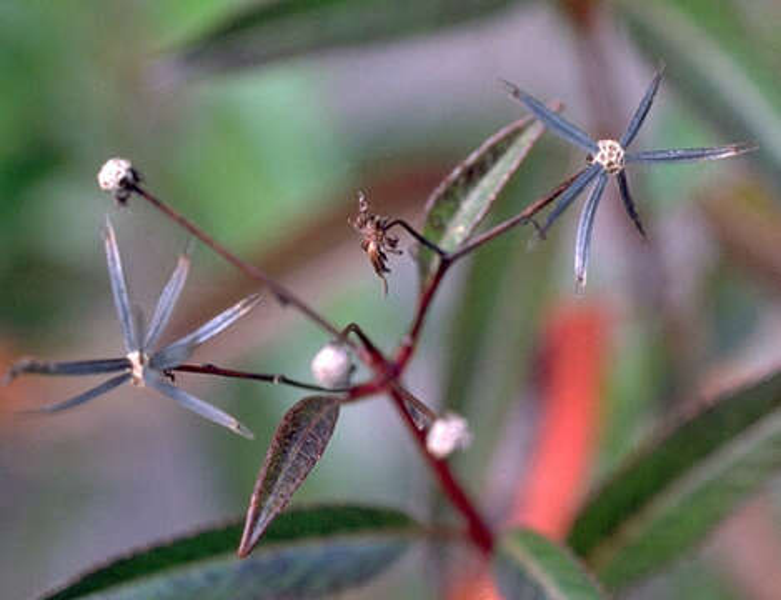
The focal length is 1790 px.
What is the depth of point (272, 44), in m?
0.237
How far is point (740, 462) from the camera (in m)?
0.204
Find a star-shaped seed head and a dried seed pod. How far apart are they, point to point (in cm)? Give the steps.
Star-shaped seed head: at (610, 164), depth: about 16.1 cm
Dried seed pod: at (375, 239), depth: about 15.7 cm
Gap across the image: about 2.2 cm
Depth gap = 16.1 - 15.7 = 0.4 cm
Total distance = sqrt(gap across the image^2 + depth gap^2) = sqrt(2.2^2 + 0.4^2) = 2.2 cm
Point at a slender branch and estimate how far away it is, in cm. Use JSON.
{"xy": [238, 262], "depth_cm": 17.0}
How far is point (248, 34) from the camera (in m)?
0.235
